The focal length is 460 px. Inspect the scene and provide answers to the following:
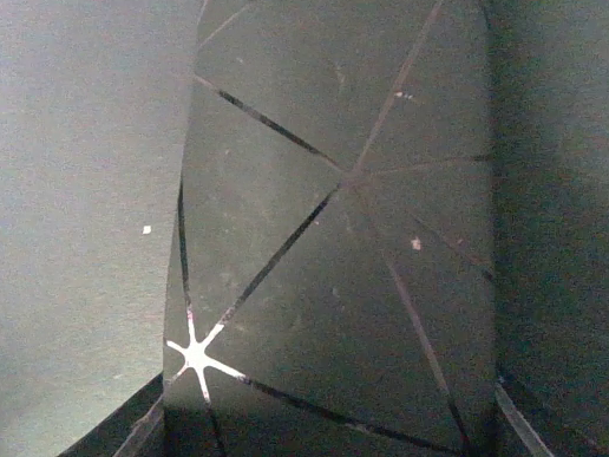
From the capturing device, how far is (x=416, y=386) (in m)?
0.063

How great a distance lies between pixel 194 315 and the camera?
0.227 ft

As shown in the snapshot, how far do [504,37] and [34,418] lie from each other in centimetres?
20.2

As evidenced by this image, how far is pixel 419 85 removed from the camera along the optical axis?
0.224 ft

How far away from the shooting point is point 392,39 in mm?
69

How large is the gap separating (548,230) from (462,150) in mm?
38

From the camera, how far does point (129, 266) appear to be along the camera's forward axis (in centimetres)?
15.8

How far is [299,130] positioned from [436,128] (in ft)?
0.067

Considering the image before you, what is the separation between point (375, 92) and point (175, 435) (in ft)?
0.182

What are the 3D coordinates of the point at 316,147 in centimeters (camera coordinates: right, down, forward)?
(0.2, -1.2, 6.7)

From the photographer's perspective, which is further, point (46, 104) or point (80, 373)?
point (46, 104)

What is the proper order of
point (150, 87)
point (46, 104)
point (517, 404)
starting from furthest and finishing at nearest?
point (46, 104) → point (150, 87) → point (517, 404)

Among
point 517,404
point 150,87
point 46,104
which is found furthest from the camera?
point 46,104

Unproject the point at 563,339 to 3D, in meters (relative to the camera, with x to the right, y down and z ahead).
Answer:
(0.051, 0.022, 0.090)

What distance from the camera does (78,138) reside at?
179 millimetres

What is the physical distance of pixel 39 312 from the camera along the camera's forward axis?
18.3cm

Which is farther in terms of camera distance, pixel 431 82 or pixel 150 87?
pixel 150 87

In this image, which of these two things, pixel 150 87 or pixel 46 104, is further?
pixel 46 104

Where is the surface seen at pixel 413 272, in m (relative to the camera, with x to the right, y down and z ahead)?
(0.015, 0.006, 0.065)

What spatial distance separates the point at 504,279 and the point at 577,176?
2.5 cm

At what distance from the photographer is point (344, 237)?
6.5 centimetres

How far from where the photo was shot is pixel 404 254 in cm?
6.5

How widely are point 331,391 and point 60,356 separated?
14.8 cm
